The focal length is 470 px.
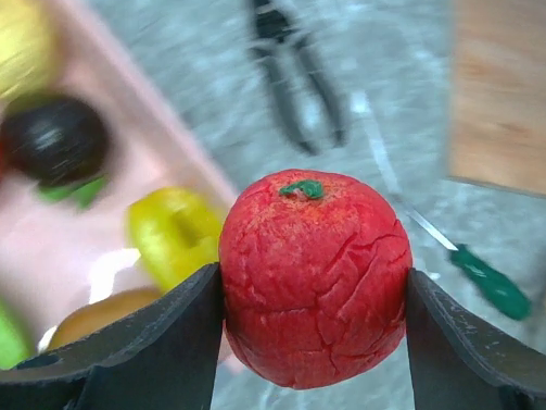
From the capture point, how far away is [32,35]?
300mm

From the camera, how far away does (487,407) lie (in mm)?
63

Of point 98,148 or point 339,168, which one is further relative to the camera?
point 339,168

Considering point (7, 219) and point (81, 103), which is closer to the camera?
point (81, 103)

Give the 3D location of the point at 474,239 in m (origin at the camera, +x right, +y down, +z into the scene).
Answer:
(0.185, 0.031, 0.407)

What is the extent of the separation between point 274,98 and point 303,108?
0.03 metres

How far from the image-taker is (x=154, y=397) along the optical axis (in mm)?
88

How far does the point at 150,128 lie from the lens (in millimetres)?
317

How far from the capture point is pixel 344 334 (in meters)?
0.13

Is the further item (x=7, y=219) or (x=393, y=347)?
(x=7, y=219)

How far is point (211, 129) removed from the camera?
377mm

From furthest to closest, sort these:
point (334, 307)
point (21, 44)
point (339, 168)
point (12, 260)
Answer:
point (339, 168) → point (12, 260) → point (21, 44) → point (334, 307)

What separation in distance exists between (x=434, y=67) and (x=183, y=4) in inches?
9.03

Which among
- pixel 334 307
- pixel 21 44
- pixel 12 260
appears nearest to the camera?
pixel 334 307

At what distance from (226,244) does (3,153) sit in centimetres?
21.8

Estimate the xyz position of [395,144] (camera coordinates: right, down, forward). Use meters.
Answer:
(0.110, -0.054, 0.409)

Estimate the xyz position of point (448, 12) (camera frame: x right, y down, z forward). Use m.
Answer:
(0.175, -0.191, 0.451)

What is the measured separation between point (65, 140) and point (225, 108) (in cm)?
12.8

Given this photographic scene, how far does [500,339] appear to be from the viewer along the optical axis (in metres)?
0.08

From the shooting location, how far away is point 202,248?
30.6 centimetres

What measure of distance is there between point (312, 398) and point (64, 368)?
30.7 cm

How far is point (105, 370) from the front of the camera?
0.07 meters

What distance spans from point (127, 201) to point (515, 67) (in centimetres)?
37.8
